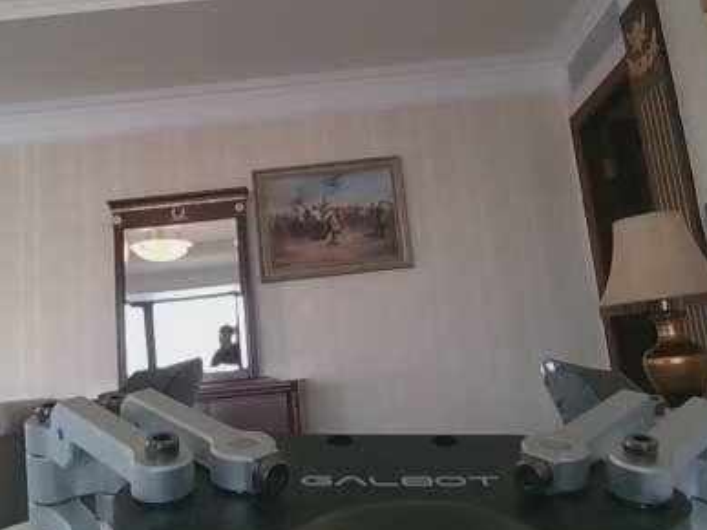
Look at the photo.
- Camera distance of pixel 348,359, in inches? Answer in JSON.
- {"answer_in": 139.3}
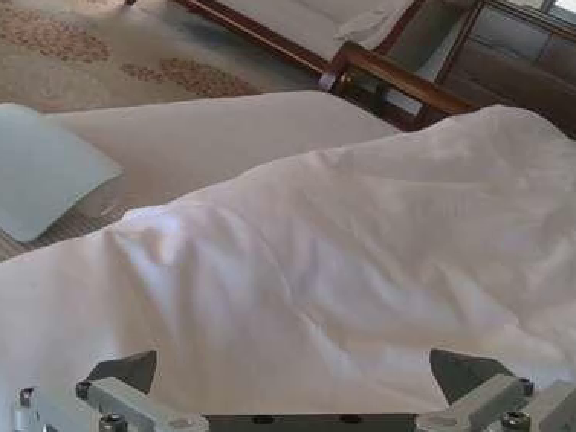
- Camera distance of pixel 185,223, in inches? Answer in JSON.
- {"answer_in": 15.1}
